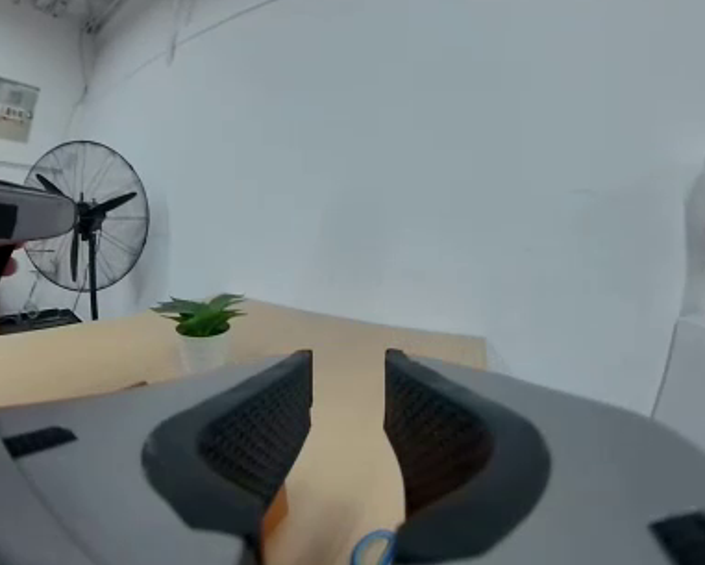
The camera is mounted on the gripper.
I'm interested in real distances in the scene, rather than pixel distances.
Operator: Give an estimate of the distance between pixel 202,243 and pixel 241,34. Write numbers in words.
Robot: nine hundred eighty-nine millimetres
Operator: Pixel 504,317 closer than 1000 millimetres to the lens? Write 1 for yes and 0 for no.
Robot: 1
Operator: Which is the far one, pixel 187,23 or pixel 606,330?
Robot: pixel 187,23
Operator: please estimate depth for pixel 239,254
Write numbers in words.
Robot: one thousand sixty-six millimetres
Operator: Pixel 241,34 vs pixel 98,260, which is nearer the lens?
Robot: pixel 241,34
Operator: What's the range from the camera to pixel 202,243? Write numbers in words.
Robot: one thousand one hundred thirty-eight millimetres
